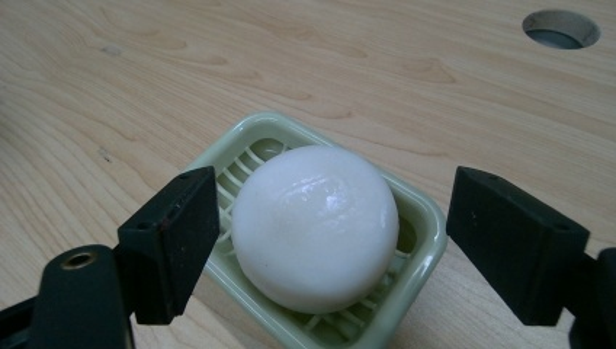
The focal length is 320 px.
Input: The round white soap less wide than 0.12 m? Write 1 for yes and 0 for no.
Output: 1
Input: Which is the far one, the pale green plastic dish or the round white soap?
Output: the pale green plastic dish
